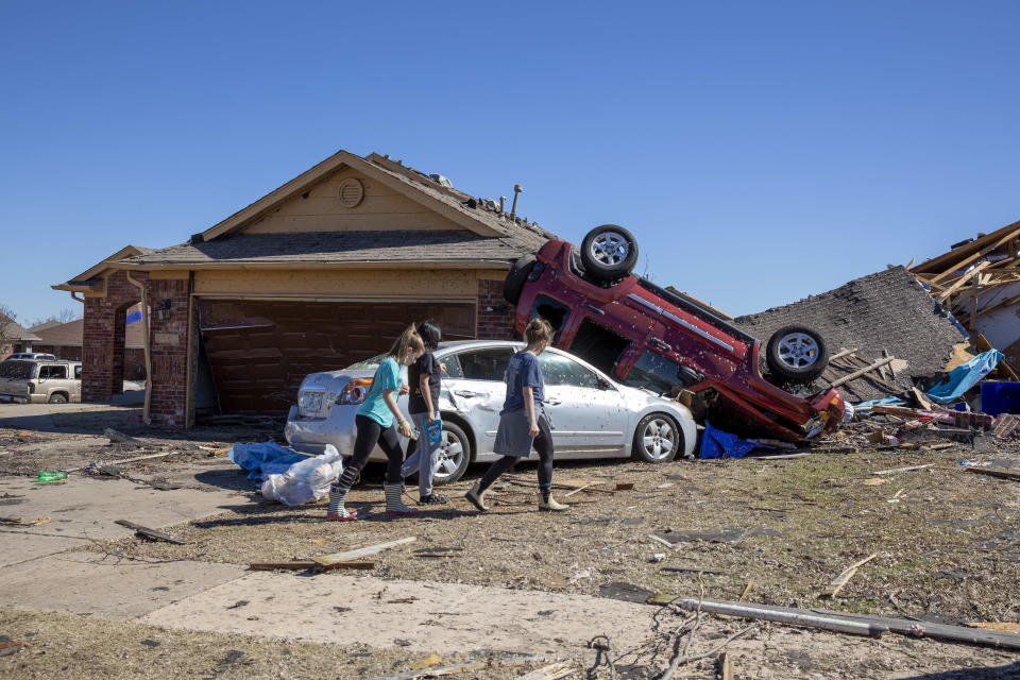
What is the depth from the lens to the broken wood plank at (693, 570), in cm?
472.3
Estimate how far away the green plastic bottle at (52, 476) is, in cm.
862.5
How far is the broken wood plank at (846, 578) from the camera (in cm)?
439.8
